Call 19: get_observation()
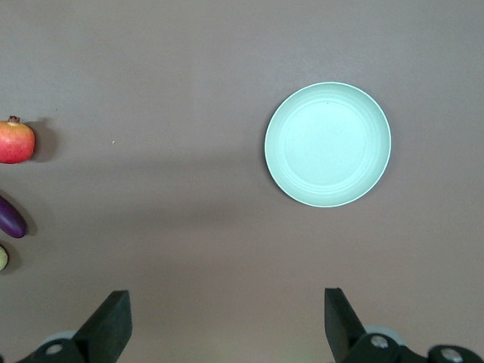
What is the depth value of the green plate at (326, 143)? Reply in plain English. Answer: Somewhere near 59.4 cm.
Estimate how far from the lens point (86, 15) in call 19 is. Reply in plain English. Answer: About 58.5 cm.
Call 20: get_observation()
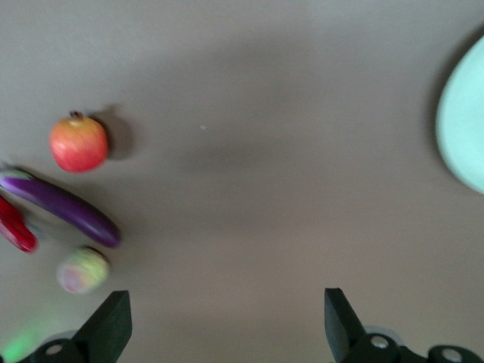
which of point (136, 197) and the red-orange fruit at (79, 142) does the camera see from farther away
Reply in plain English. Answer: I think point (136, 197).
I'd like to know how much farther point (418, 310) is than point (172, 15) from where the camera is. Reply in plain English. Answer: Just about 11.0 cm.
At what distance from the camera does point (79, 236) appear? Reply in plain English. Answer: Roughly 60.3 cm from the viewpoint.
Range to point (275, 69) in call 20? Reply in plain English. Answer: The camera is 39.4 cm from point (275, 69) in call 20.
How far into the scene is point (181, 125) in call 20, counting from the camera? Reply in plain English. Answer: Somewhere near 45.6 cm.
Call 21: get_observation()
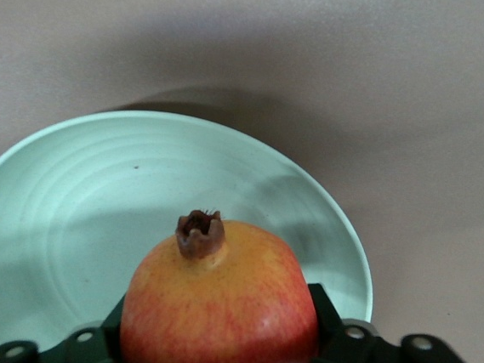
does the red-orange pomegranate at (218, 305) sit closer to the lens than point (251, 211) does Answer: yes
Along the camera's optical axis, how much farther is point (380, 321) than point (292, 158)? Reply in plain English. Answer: 3.8 cm, approximately.
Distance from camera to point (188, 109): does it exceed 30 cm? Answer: no
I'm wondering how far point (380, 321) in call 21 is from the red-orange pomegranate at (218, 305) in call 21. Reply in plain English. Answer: approx 15.0 cm
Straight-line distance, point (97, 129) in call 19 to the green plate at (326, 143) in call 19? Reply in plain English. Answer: About 43.1 cm apart.
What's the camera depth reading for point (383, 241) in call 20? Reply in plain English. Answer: Point (383, 241) in call 20 sits about 46.5 cm away.
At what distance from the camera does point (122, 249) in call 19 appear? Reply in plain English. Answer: Depth: 67.2 cm.
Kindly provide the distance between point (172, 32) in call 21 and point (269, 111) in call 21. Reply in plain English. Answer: Roughly 5.8 cm in a straight line.
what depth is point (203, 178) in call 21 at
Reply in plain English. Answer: 17.6 cm.
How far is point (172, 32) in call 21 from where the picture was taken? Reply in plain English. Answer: Close to 15.0 cm.
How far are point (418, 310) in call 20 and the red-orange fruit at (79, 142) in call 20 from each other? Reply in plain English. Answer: 55.5 cm or so.
